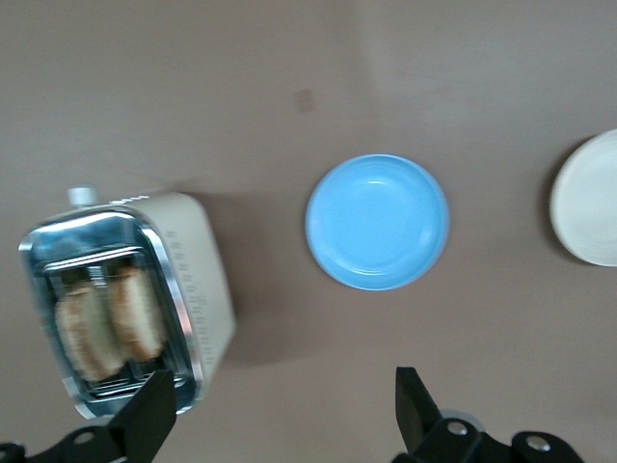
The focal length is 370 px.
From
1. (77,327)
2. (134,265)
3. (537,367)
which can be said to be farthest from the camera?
(537,367)

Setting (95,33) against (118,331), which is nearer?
(118,331)

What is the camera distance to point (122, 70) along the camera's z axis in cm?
51.9

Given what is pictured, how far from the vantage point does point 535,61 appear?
51.2 cm

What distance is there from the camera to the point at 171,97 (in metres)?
0.526

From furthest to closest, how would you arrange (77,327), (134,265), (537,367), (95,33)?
(537,367) → (95,33) → (134,265) → (77,327)

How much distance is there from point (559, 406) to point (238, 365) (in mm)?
536

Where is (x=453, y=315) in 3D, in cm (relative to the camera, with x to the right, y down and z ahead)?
(22.3, 12.6, 58.6)

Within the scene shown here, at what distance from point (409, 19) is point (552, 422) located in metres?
0.676

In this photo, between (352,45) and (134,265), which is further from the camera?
(352,45)

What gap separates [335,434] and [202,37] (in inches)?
25.61

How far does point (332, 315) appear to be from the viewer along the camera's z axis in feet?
1.929

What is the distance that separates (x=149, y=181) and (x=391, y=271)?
38.3 cm

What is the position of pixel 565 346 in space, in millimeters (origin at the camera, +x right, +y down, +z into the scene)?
(408, 179, 595)

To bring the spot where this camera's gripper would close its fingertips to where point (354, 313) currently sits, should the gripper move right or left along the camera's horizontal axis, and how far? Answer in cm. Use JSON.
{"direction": "right", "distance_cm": 7.7}

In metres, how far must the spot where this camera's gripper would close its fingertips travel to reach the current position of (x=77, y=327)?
0.287

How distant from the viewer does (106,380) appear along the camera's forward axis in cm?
41.4

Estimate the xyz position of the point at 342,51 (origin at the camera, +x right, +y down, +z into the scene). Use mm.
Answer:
(43, -253, 512)

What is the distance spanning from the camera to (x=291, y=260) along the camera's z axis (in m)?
0.571

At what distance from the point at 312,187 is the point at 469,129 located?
23.8cm

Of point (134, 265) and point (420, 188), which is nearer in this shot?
point (134, 265)

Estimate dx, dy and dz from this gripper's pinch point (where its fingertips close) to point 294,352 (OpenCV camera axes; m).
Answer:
(-0.017, 0.126, 0.437)

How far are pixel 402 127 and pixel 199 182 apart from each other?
0.305 metres

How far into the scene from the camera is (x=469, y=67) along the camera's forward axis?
514 mm

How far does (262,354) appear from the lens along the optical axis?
602mm

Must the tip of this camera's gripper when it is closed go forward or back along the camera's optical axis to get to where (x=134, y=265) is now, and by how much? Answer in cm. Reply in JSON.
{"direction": "forward", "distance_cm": 22.6}

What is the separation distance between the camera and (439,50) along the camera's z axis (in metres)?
0.510
